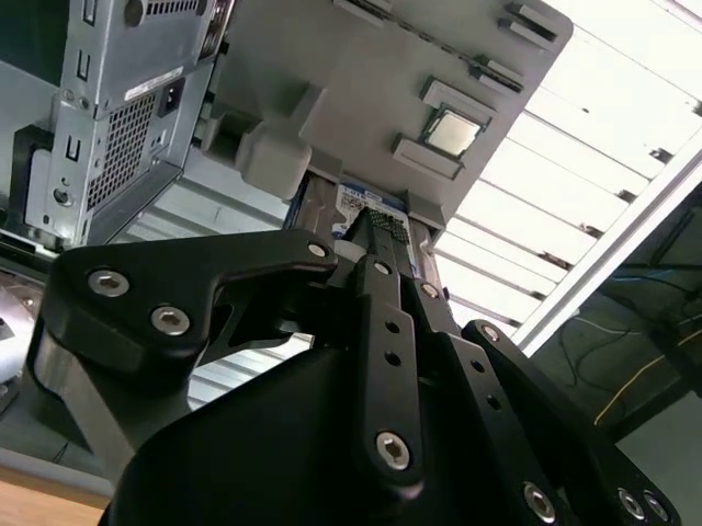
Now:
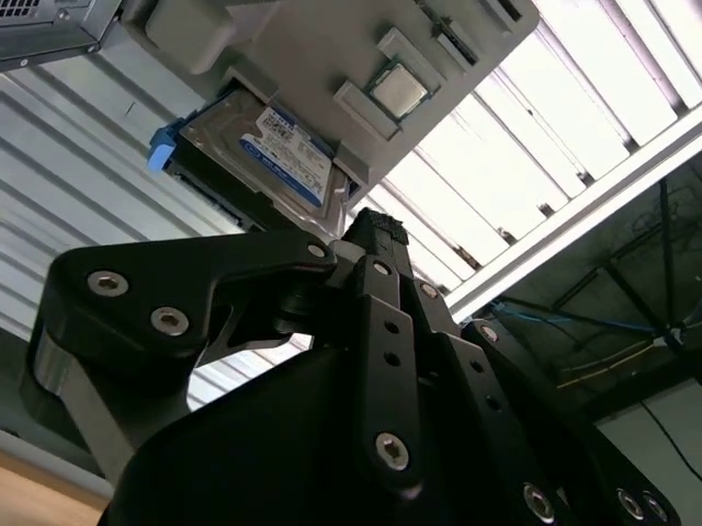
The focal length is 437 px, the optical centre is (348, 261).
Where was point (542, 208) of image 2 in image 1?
[621, 195]
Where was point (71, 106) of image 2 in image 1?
[170, 225]
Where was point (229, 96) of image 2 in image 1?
[307, 190]
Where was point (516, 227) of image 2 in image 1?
[598, 220]
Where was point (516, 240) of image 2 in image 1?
[602, 233]
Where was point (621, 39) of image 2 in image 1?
[665, 17]
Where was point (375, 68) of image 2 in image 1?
[425, 119]
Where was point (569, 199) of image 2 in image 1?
[649, 180]
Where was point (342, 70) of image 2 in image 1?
[396, 129]
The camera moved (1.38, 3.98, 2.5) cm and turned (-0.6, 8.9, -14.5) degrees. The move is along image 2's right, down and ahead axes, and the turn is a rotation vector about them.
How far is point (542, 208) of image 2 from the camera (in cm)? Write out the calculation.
Same point in image 1: (621, 195)
Lens distortion: small
Corrected for the turn = (621, 195) rotated by (0.6, -8.9, 14.5) degrees = (543, 253)
Disparity in y = 253 - 208 = 45 px
Pixels from centre = 253 - 261 = -8 px
Depth = (focal length × move down - pixels from centre × move ahead) / disparity = (437 × 3.98 - (-8) × 2.5) / 45 = (1739.26 - (-20)) / 45 = 1759.26 / 45 = 39.1 cm
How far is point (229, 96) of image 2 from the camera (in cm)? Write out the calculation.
Same point in image 1: (307, 190)
Lens distortion: small
Corrected for the turn = (307, 190) rotated by (0.6, -8.9, 14.5) degrees = (258, 167)
Disparity in y = 167 - 96 = 71 px
Pixels from centre = 167 - 261 = -94 px
Depth = (focal length × move down - pixels from centre × move ahead) / disparity = (437 × 3.98 - (-94) × 2.5) / 71 = (1739.26 - (-235)) / 71 = 1974.26 / 71 = 27.8 cm
